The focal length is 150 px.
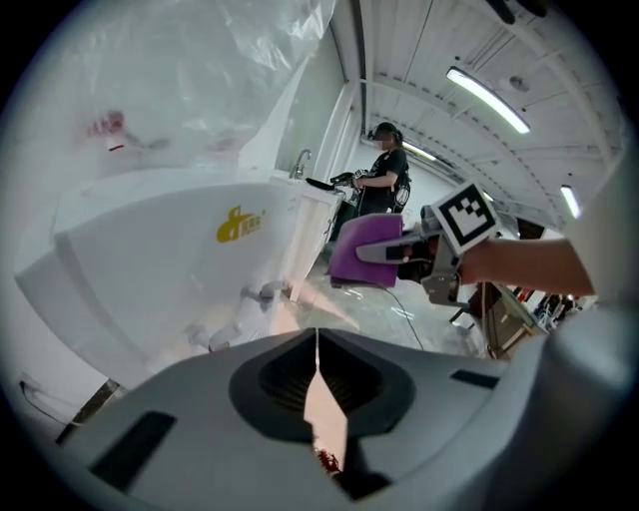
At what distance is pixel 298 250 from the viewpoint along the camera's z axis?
3.098 feet

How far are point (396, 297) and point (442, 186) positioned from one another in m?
4.66

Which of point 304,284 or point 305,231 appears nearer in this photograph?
point 305,231

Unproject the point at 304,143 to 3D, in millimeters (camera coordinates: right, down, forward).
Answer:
(-141, -1228, 1433)

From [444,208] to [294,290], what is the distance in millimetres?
1058

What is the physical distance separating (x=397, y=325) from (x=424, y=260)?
1.30m

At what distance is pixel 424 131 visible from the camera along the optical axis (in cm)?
242.1

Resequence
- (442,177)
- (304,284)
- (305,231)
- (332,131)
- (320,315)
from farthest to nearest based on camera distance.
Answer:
(442,177) → (332,131) → (304,284) → (320,315) → (305,231)

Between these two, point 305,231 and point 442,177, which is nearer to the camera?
point 305,231

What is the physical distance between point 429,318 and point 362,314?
898 millimetres

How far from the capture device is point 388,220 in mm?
221

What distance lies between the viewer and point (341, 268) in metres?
0.25

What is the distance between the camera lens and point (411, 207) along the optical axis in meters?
4.20

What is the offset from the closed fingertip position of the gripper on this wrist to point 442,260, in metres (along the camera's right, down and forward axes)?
(0.139, -0.046, 0.036)

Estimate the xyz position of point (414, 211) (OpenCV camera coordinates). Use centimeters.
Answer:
(312.2, -139.1, 421.3)

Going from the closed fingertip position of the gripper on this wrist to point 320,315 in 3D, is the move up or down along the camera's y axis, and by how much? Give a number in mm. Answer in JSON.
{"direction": "down", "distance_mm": 394}

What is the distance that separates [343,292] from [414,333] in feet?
2.49

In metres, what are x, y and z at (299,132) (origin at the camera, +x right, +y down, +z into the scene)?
(-0.173, -1.194, 1.224)

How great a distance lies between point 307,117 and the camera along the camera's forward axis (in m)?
1.21

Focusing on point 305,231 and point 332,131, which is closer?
point 305,231

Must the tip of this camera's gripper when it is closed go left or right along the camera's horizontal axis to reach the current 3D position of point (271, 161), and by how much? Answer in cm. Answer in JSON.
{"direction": "left", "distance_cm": 31.1}

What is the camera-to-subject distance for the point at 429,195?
393.0 cm

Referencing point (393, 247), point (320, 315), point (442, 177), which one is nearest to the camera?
point (393, 247)

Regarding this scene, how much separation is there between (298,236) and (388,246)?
0.75 m

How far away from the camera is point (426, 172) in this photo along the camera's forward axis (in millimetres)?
3741

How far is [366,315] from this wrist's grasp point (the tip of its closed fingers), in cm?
123.8

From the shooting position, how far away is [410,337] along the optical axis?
107.3cm
